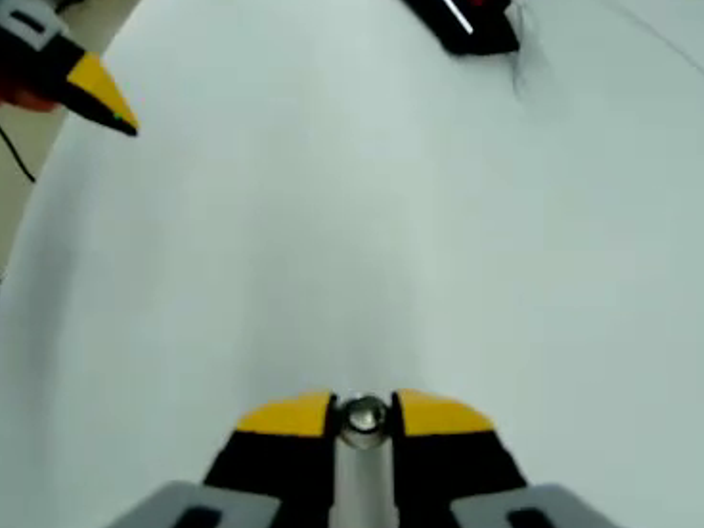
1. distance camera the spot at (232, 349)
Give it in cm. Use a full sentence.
The spot at (232, 349) has a depth from the camera of 20.4 cm.
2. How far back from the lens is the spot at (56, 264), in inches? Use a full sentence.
The spot at (56, 264) has a depth from the camera of 9.1 in.
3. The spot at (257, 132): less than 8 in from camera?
no
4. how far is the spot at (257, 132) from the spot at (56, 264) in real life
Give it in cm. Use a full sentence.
As the crow flies, the spot at (56, 264) to the spot at (257, 132) is 17.8 cm.
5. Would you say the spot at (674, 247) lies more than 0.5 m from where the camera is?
no
